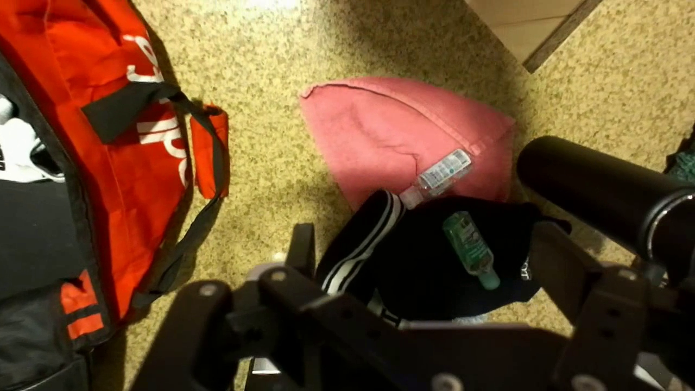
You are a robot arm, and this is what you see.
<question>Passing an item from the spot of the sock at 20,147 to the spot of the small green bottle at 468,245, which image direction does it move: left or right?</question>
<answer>right</answer>
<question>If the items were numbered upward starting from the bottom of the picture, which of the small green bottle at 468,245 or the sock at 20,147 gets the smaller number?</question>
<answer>the small green bottle</answer>
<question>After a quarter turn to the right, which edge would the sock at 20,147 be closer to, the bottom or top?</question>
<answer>top</answer>
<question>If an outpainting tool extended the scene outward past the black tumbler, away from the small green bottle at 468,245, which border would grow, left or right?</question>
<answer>right</answer>
